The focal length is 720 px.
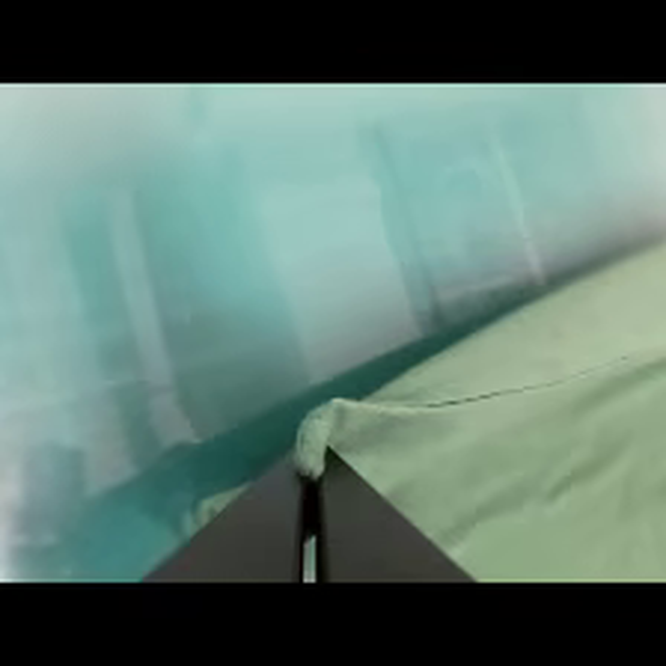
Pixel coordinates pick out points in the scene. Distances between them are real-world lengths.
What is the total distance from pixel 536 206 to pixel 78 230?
7.97 inches

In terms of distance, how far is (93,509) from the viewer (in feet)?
0.784

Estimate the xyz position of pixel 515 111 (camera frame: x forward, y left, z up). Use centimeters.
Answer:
(33.4, -9.6, 10.9)

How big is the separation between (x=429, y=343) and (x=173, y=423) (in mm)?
111

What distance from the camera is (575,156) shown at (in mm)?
342

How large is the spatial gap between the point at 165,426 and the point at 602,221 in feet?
0.746

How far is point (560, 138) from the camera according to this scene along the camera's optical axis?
340mm

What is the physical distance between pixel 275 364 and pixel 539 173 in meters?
0.161

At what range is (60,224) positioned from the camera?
252mm

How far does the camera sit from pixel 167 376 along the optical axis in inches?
10.04

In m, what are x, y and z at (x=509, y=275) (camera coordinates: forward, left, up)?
(0.317, -0.089, 0.031)

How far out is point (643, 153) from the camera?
0.357 m

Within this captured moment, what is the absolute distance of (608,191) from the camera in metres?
0.345

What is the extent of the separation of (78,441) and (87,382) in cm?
2.0

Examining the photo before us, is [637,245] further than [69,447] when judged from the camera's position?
Yes

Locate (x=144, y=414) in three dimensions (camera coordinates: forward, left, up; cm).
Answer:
(25.0, 5.8, -2.4)

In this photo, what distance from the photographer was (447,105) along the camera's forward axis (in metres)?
0.320

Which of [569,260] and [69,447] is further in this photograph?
[569,260]

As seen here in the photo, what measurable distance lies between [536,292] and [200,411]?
0.532ft

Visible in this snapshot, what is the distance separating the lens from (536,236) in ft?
1.069
